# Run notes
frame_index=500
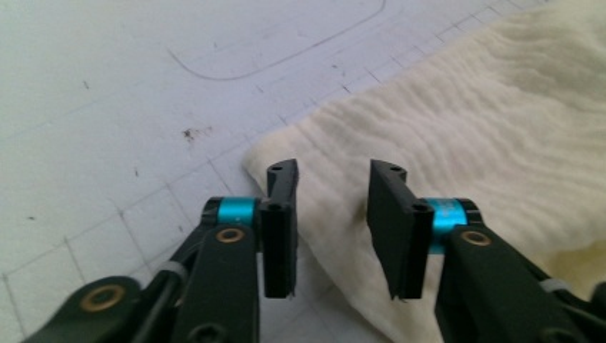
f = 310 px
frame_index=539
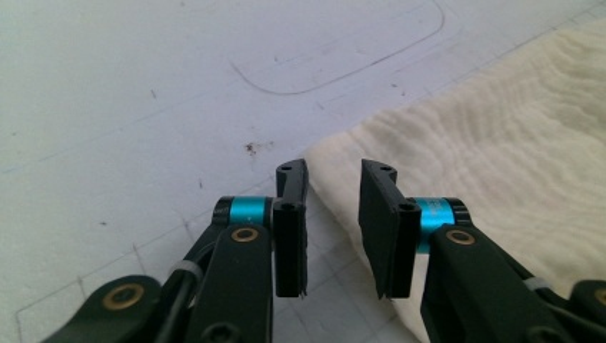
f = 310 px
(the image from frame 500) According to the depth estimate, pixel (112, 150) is 133 millimeters from the camera.
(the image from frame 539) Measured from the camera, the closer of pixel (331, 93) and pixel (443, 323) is pixel (443, 323).
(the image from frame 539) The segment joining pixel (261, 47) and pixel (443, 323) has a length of 158 millimeters.
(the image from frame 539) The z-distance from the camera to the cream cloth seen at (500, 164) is 149 millimeters.
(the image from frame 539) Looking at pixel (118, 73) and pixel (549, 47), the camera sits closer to pixel (118, 73).
